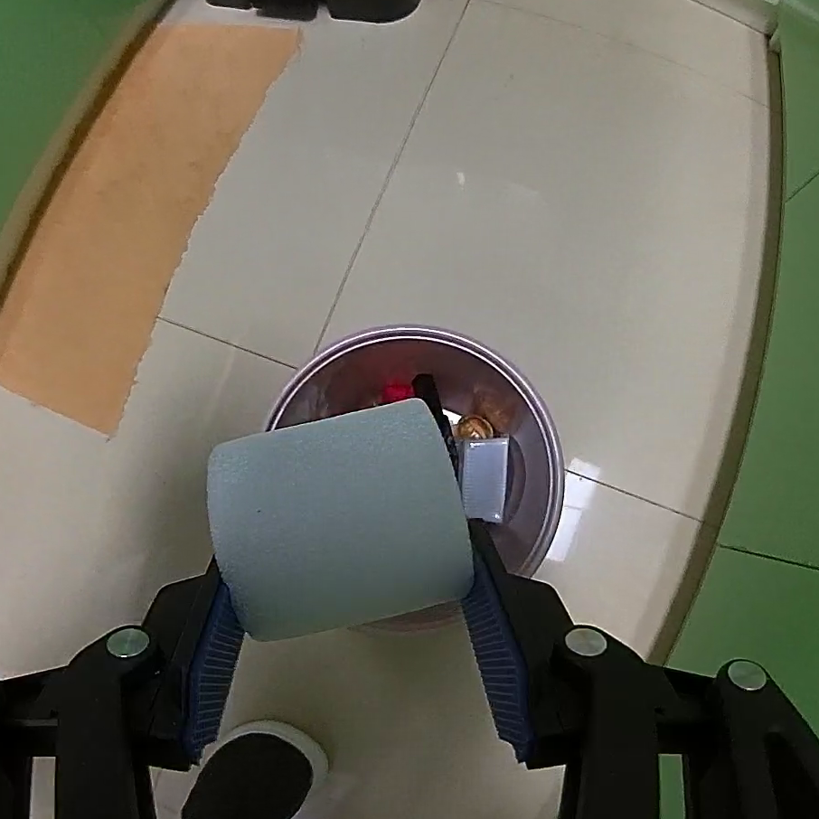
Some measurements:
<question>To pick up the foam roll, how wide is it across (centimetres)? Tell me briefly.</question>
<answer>Just about 4.6 cm.</answer>
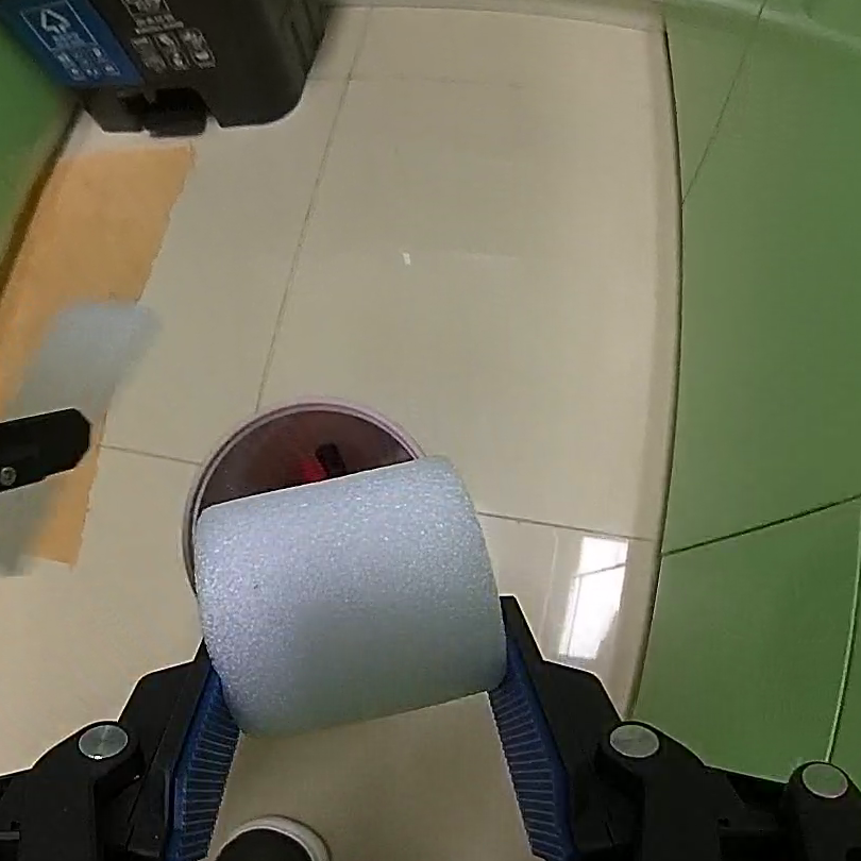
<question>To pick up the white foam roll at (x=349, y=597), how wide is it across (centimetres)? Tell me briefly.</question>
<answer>Just about 4.6 cm.</answer>
